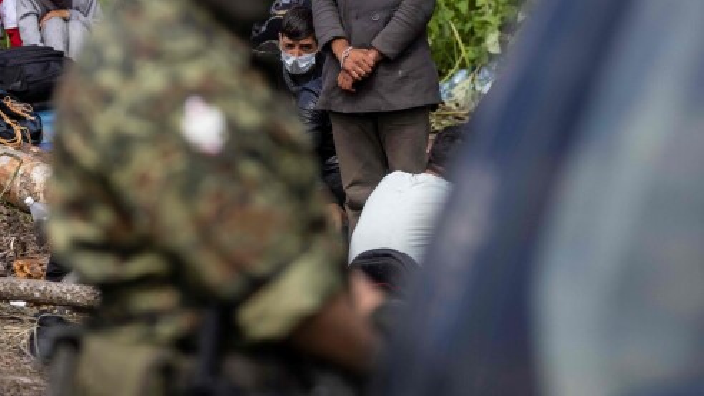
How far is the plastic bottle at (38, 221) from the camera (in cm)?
1331.2
